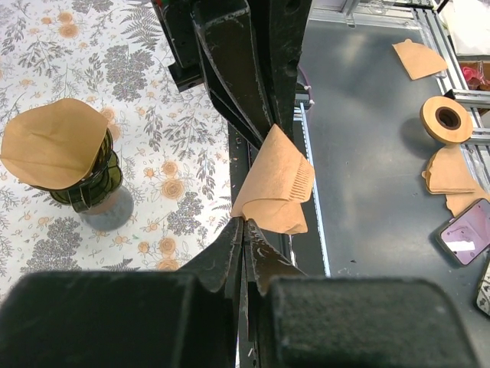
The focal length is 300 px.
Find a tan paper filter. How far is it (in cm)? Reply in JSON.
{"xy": [278, 184], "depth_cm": 14.8}
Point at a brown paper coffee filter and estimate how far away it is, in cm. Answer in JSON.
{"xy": [51, 142], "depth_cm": 35.9}
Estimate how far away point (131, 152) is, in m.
0.570
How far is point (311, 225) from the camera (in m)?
0.566
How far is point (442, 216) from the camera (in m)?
0.616
